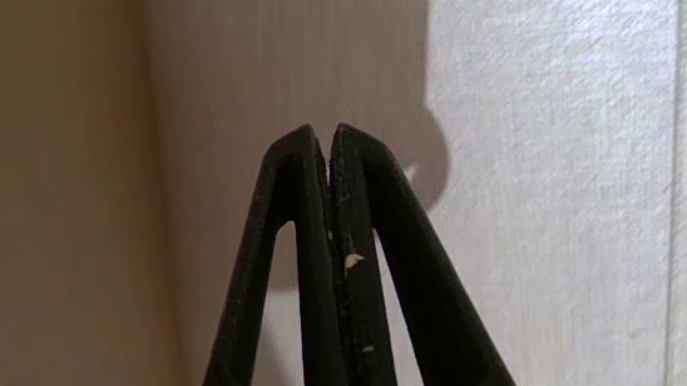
* **depth of the spot at pixel (296,4):** 221 mm
* **the spot at pixel (296,4) to the spot at pixel (128,49) straight line:** 48 mm
* **the spot at pixel (186,280) distance from the spot at pixel (316,4):** 93 mm
